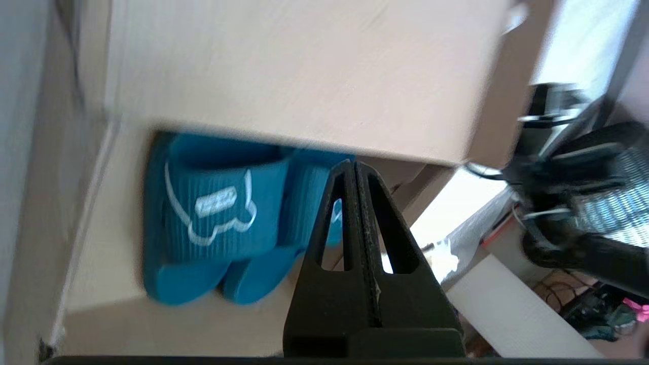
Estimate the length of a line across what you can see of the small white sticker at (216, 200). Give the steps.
Real span ≈ 3.1 cm
Edges: (194, 209), (236, 194)
Span in the image = √((236 - 194)² + (209 - 194)²) = 45 px
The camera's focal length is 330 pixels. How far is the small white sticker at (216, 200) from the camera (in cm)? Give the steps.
Depth = focal length × real span / span in the image = 330 × 3.1 / 45 = 22.7 cm
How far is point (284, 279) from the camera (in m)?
0.435
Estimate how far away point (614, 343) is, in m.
1.320
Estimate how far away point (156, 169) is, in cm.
22.7
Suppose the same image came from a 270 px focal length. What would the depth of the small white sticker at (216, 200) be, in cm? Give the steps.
Depth = focal length × real span / span in the image = 270 × 3.1 / 45 = 18.6 cm
